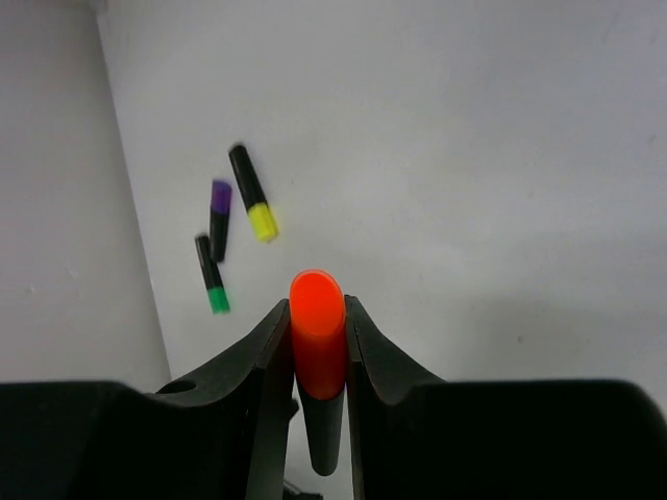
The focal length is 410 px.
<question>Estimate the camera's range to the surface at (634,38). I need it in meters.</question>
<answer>0.186 m</answer>
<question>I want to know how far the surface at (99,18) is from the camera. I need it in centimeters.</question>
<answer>66.5 cm</answer>
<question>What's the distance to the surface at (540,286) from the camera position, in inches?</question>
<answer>9.5 in</answer>
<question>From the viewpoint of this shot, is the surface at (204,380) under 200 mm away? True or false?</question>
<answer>true</answer>
